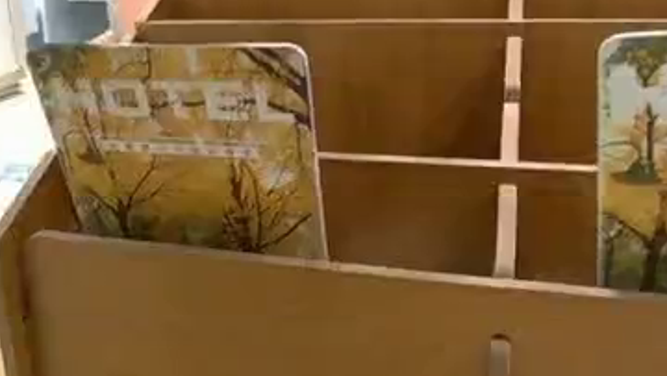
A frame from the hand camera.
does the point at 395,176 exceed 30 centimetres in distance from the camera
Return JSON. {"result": false}
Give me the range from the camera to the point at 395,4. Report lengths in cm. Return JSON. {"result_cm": 20.8}
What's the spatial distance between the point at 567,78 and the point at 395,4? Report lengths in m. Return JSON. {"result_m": 0.048}
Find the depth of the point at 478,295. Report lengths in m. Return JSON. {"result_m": 0.133}
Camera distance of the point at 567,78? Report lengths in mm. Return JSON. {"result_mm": 186}
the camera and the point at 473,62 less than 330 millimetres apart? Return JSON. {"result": true}
